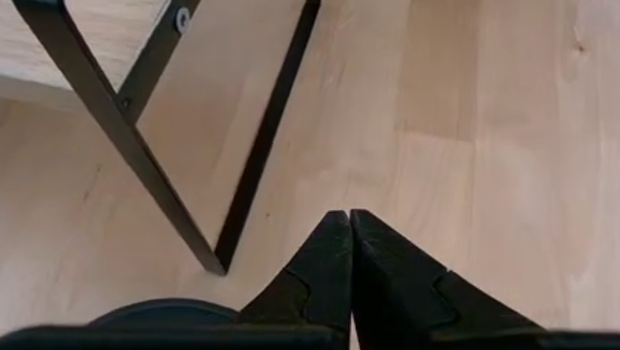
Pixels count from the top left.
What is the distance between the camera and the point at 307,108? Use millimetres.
290 millimetres
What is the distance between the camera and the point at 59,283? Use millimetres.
236 millimetres
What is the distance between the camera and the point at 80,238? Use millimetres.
248 millimetres
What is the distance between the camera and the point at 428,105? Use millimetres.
292 millimetres
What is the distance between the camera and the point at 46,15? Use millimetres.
86 millimetres
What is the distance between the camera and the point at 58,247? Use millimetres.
245 millimetres
